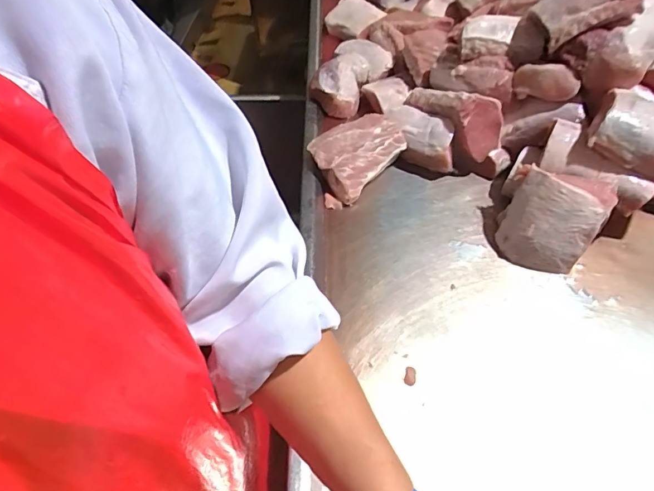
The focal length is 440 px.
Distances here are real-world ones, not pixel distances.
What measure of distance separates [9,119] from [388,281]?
601 millimetres

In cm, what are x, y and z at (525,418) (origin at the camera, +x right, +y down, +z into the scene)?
(25.7, 22.5, 58.6)

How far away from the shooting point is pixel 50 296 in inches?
6.97

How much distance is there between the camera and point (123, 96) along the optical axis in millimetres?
206

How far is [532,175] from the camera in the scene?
0.731 m

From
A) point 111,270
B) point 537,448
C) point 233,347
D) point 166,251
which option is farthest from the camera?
point 537,448

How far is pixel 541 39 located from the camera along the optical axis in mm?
848

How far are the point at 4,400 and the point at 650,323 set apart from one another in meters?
0.797

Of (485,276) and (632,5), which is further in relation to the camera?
(632,5)

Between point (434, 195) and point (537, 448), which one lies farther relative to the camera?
point (434, 195)

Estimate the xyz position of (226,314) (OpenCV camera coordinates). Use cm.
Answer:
(-7.8, 5.3, 33.5)

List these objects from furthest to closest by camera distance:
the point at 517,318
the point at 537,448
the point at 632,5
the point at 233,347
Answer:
the point at 632,5 → the point at 517,318 → the point at 537,448 → the point at 233,347

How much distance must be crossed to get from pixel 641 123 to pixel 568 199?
6.33 inches

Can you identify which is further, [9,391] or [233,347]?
[233,347]

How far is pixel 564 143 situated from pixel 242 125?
2.055ft

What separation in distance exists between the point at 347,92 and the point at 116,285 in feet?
2.764

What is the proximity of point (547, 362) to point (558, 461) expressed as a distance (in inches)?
5.01

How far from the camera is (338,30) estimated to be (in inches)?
44.96

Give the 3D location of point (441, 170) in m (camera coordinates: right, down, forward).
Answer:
(0.218, -0.144, 0.860)

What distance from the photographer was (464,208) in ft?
2.689

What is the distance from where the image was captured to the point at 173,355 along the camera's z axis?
249 millimetres

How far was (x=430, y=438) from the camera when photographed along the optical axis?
0.571m

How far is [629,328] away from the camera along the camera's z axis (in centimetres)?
67.7
